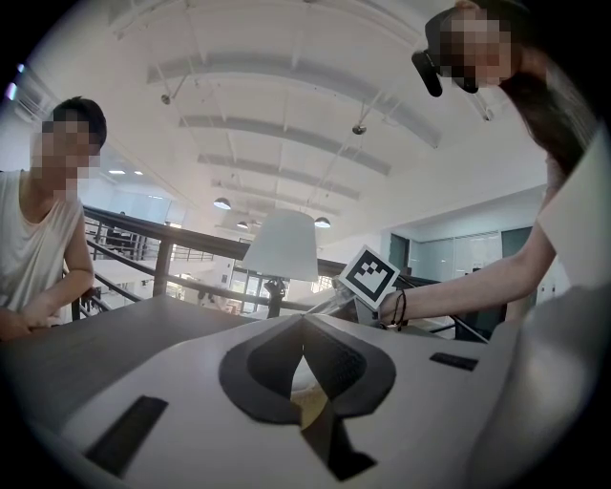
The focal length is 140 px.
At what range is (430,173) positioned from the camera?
6.638 feet

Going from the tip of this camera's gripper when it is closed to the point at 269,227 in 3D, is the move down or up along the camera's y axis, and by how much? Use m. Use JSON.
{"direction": "up", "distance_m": 0.094}

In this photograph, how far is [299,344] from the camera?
0.095 meters

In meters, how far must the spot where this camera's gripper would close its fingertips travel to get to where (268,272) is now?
0.213

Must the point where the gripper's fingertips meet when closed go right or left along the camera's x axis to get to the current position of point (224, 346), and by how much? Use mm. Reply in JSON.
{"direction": "left", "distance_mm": 48}

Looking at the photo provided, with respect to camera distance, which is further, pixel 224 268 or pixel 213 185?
pixel 224 268

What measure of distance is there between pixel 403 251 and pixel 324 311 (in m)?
4.174

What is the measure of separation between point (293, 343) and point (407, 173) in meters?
3.659

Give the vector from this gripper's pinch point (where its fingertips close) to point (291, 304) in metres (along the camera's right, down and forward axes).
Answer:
(-0.069, 0.221, 0.516)

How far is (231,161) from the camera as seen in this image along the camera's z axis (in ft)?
12.132

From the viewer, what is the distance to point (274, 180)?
14.070 ft

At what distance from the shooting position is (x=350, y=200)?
14.079 feet

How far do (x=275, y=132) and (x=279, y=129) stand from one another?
107 millimetres

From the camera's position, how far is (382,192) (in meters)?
3.286

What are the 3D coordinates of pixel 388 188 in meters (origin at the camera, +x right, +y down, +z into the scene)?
(2.018, -1.350, 3.101)

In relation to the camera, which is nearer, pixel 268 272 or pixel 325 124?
pixel 268 272

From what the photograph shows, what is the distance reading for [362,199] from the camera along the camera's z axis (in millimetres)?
4070

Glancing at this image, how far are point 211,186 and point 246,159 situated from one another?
1.997 m

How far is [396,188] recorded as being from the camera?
2823 millimetres

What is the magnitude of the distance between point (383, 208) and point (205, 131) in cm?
472.9

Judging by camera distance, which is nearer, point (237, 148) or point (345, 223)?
point (237, 148)

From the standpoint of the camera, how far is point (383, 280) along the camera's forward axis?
0.573 feet

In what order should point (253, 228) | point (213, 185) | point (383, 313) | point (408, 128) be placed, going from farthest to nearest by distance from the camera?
point (253, 228) > point (213, 185) > point (408, 128) > point (383, 313)

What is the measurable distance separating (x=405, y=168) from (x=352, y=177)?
4.324 feet

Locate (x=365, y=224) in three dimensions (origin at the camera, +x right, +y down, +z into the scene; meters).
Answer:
(1.660, -0.530, 3.792)

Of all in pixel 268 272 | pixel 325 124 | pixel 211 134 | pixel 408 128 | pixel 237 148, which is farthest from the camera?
pixel 237 148

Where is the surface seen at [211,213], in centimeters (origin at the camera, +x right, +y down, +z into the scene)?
(-385.0, -126.3, 527.9)
